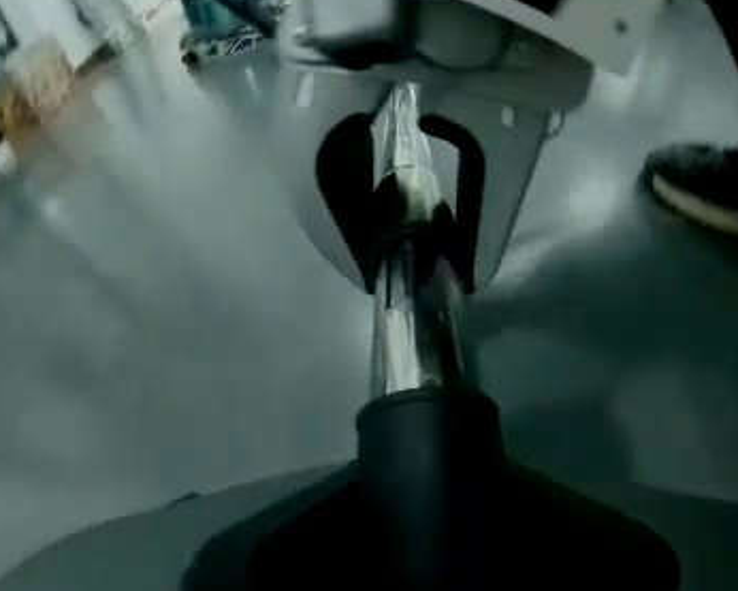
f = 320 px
Pixel (500, 389) and pixel (327, 99): which is further from the camera?
pixel (500, 389)

Would you say pixel (521, 161) sits under 200 millimetres away from the camera?
Yes

Give me the difference in range between pixel (666, 60) and pixel (355, 28), the first being farther.
I'd say 369 millimetres.

